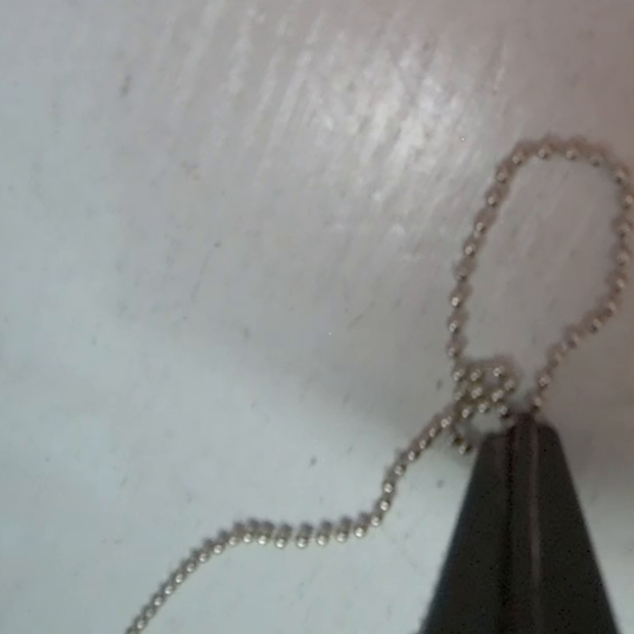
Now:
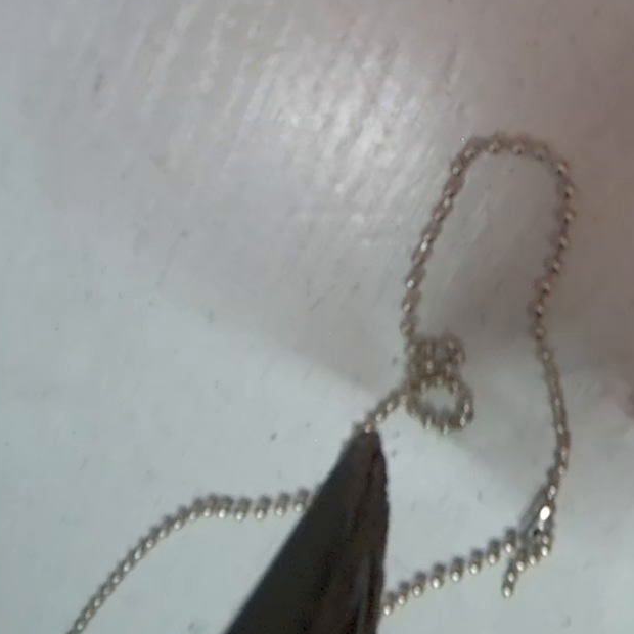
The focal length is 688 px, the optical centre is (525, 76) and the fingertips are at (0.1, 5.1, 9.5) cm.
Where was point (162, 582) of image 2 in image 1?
[204, 606]
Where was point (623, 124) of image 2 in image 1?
out of view
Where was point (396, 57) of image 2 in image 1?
[436, 53]
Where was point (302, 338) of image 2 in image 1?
[341, 358]
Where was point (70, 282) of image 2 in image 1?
[103, 295]
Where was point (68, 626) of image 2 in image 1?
out of view
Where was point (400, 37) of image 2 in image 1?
[439, 30]
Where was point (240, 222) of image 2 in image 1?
[275, 233]
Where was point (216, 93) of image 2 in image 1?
[246, 95]
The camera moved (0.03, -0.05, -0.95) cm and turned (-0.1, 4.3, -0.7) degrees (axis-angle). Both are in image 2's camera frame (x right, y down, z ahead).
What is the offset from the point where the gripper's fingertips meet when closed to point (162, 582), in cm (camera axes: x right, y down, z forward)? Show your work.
Match in image 1: (204, 606)
Lens distortion: small
Corrected for the turn = (204, 606) rotated by (0.1, -4.3, 0.7) degrees = (132, 621)
Shift in y = 621 - 582 = 39 px
Pixels from centre = 621 - 76 = 545 px
Depth = (focal length · move down - pixels from centre · move ahead) / shift = (688 · (-0.05) - 545 · (-0.95)) / 39 = (-34.4 - (-517.75)) / 39 = 483.35 / 39 = 12.4 cm
Right of the camera ≈ -6.5 cm
Down from the camera ≈ 8.5 cm
Offset = (right, down, depth) - fingertips = (-6.5, 8.5, 12.4) - (0.1, 5.1, 9.5) = (-6.6, 3.4, 2.9) cm
Would closing now pinch that exact spot? no
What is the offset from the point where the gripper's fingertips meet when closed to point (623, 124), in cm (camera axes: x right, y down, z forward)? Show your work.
Match in image 1: out of view, so can't triangulate
Depth ≈ 9.1 cm
Right of the camera = (x - centre x) · depth / focal length = (623 - 525) · 9.1 / 688 = 1.3 cm
Down from the camera = (y - centre y) · depth / focal length = (124 - 76) · 9.1 / 688 = 0.6 cm
Offset = (right, down, depth) - fingertips = (1.3, 0.6, 9.1) - (0.1, 5.1, 9.5) = (1.2, -4.5, -0.4) cm
Would closing now pinch that exact spot? no
